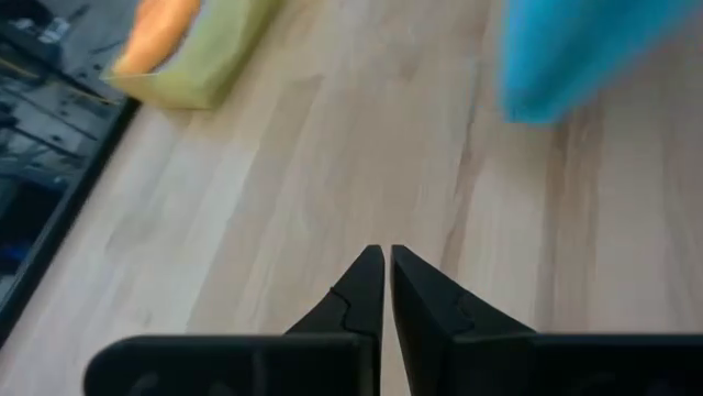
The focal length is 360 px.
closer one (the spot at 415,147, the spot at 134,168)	the spot at 415,147
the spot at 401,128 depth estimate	25.4 cm
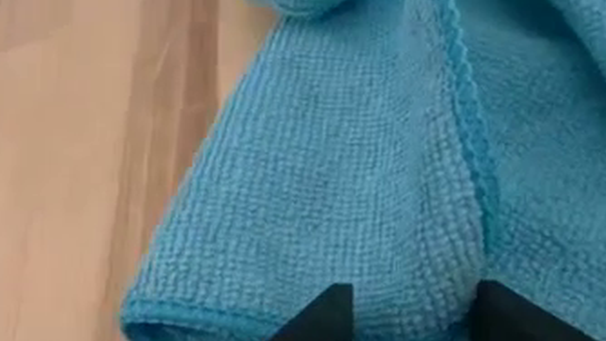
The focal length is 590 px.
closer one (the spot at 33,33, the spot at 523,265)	the spot at 523,265
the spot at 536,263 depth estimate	11.4 cm
